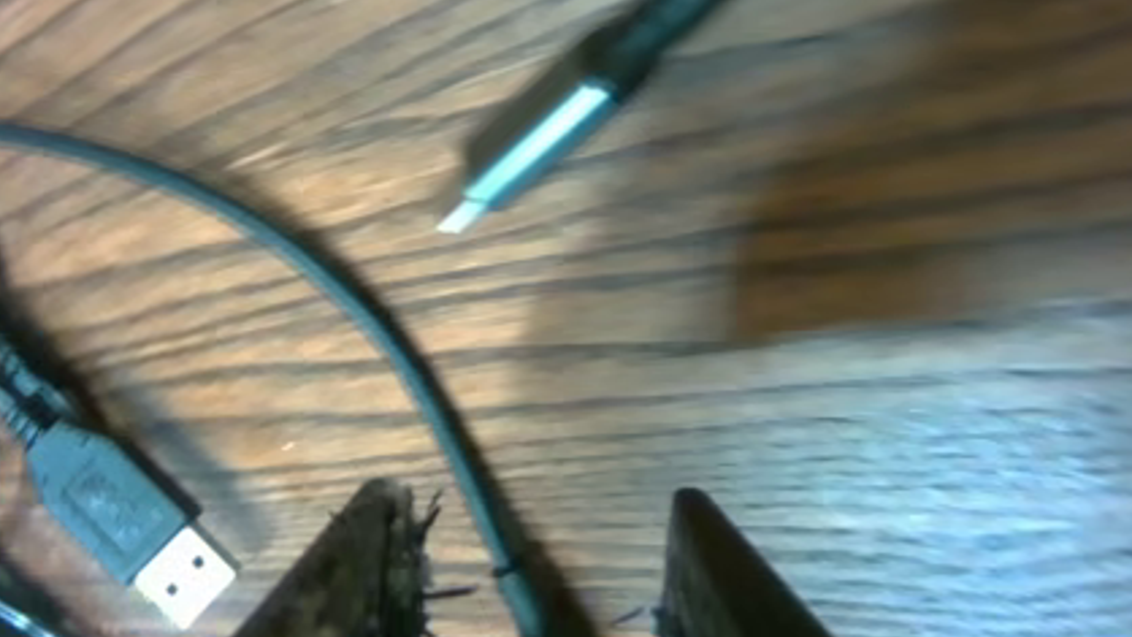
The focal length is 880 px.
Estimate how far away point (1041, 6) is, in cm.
8.6
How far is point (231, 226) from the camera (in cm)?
13.8
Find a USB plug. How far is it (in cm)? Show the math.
Position in the image: (125, 519)
Edge pixels: (43, 434), (210, 601)
Apparent size = √((210 − 43)² + (601 − 434)²) = 236 px
True size ≈ 4.6 cm
Distance = focal length × true size ÷ apparent size = 880 × 4.6 ÷ 236 = 17.2 cm
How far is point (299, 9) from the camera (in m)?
0.119
